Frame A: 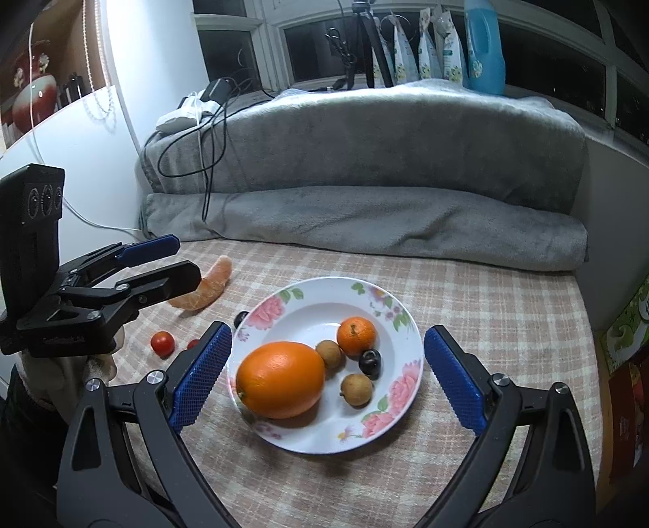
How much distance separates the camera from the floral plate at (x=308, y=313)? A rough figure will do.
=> 26cm
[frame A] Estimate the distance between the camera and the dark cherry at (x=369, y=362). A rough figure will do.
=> 20cm
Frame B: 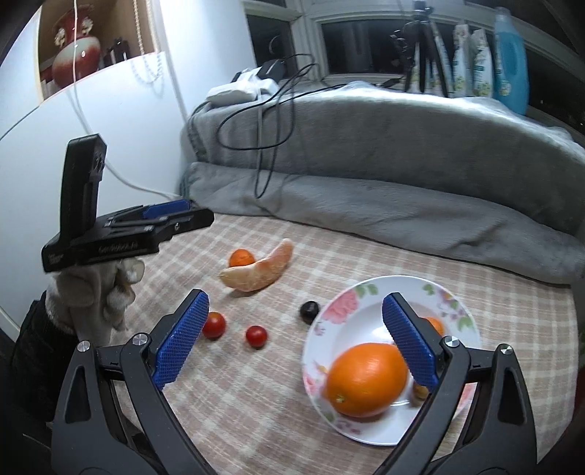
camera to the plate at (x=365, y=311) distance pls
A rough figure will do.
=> 22cm
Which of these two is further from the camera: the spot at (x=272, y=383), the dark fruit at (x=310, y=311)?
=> the dark fruit at (x=310, y=311)
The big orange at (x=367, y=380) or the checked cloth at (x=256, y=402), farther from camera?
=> the checked cloth
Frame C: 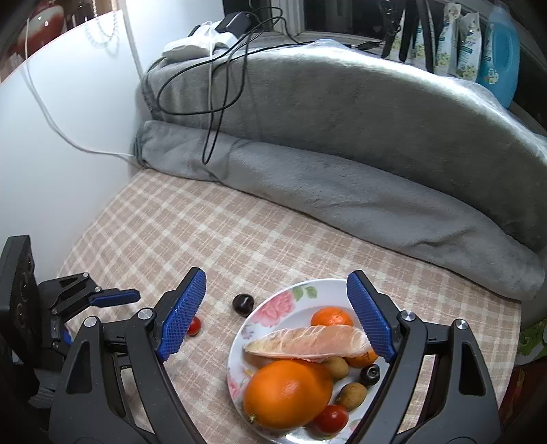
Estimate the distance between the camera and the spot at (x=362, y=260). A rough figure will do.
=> 24cm
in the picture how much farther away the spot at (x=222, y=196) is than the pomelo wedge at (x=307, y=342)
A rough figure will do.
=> 18cm
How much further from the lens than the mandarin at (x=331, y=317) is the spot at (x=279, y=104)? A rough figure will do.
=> 8cm
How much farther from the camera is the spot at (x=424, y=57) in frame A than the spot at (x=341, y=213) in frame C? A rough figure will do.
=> 19cm
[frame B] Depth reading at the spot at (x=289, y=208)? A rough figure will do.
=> 38cm
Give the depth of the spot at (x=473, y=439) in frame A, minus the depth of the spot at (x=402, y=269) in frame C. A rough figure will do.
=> -9cm
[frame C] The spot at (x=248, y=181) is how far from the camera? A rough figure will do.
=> 31cm
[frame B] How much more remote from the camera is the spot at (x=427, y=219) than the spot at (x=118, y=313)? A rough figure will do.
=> 11cm
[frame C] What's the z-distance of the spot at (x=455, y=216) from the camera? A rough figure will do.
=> 19cm
